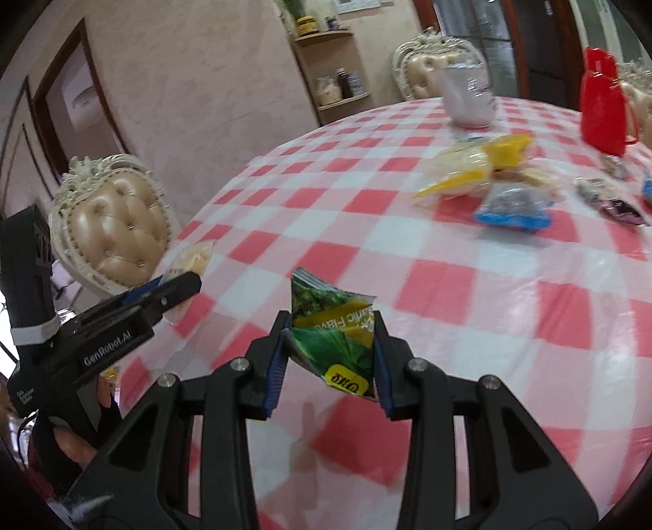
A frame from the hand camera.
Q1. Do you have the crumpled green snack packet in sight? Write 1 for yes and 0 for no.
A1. 1

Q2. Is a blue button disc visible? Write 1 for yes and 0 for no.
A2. 0

